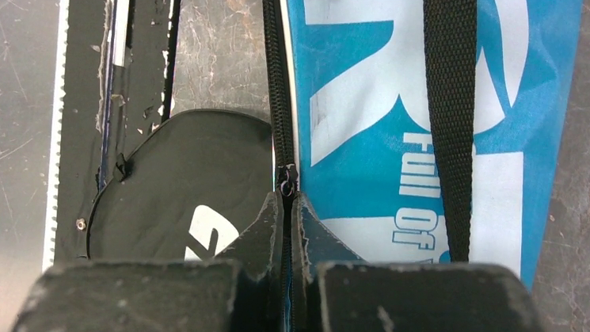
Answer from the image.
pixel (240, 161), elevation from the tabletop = 25 mm.
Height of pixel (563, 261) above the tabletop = 0 mm.
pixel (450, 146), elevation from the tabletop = 99 mm.
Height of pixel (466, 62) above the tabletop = 106 mm.
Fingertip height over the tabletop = 118 mm.
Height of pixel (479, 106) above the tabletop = 94 mm.
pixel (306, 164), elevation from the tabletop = 109 mm.
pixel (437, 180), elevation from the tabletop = 94 mm.
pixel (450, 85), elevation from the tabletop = 105 mm.
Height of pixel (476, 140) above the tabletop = 92 mm.
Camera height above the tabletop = 261 mm.
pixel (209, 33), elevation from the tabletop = 0 mm.
